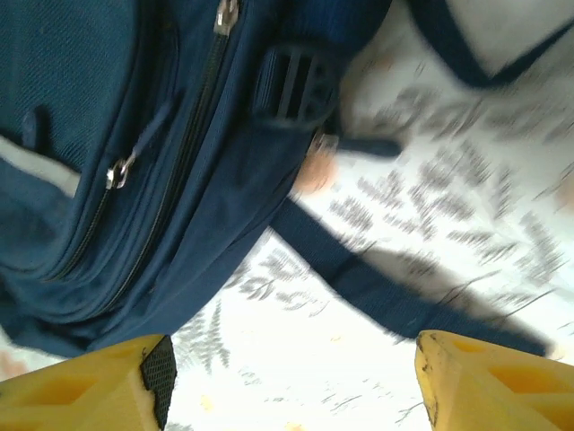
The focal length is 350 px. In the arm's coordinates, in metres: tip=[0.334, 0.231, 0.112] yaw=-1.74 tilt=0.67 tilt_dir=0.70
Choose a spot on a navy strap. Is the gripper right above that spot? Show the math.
Navy strap: pixel (378, 287)
Going straight down, the gripper lands at: (388, 282)
Offset right in the picture: about -0.005 m
Offset up in the picture: about -0.003 m
Picture right, in the arm's axes = (cos(yaw), sin(yaw)) = (cos(-1.74), sin(-1.74)) = (-0.168, -0.986)
Picture up, in the arm's axes = (-sin(yaw), cos(yaw)) = (0.986, -0.168)
Move = offset right * picture right + offset up * picture up = -0.005 * (-0.168, -0.986) + (-0.003) * (0.986, -0.168) = (-0.002, 0.005) m
Goal = tip + move = (0.334, 0.231) + (-0.002, 0.005) = (0.332, 0.236) m
Distance to move = sqrt((-0.002)^2 + 0.005^2) = 0.005 m
Lined up (within 0.02 m)? 0.005 < 0.02, so yes
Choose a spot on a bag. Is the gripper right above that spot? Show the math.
Bag: pixel (134, 161)
Going straight down, the gripper lands at: (388, 282)
Offset right in the picture: about -0.085 m
Offset up in the picture: about 0.059 m
Picture right, in the arm's axes = (cos(yaw), sin(yaw)) = (cos(-1.74), sin(-1.74)) = (-0.168, -0.986)
Picture up, in the arm's axes = (-sin(yaw), cos(yaw)) = (0.986, -0.168)
Move = offset right * picture right + offset up * picture up = -0.085 * (-0.168, -0.986) + 0.059 * (0.986, -0.168) = (0.072, 0.074) m
Goal = tip + move = (0.334, 0.231) + (0.072, 0.074) = (0.406, 0.305) m
Distance to move = sqrt(0.072^2 + 0.074^2) = 0.103 m
Lined up (within 0.02 m)? 0.103 >= 0.02, so no
